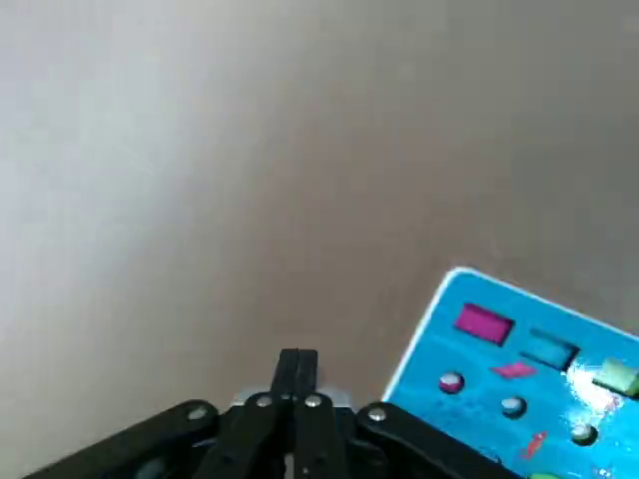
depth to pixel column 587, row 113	15.8 centimetres.
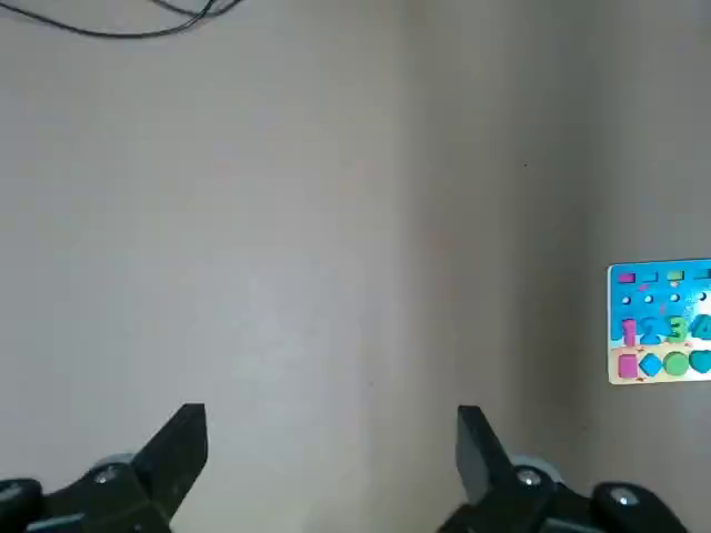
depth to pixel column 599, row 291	61.9 centimetres.
